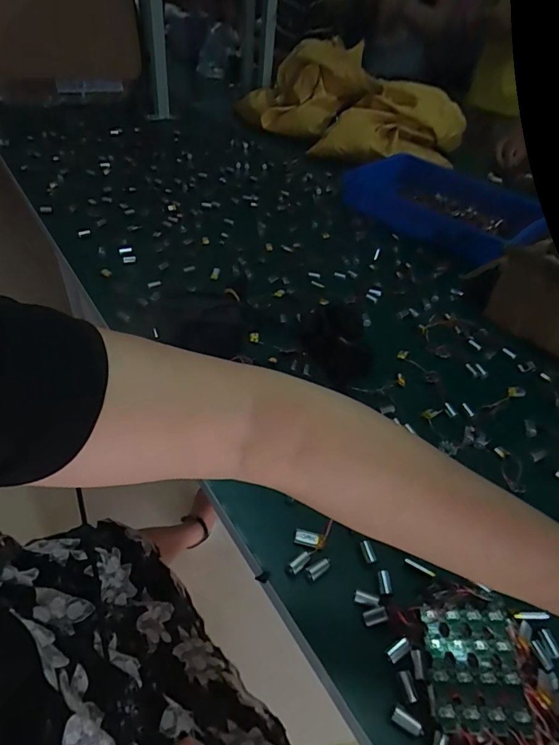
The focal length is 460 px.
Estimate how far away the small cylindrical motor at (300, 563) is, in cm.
37.4
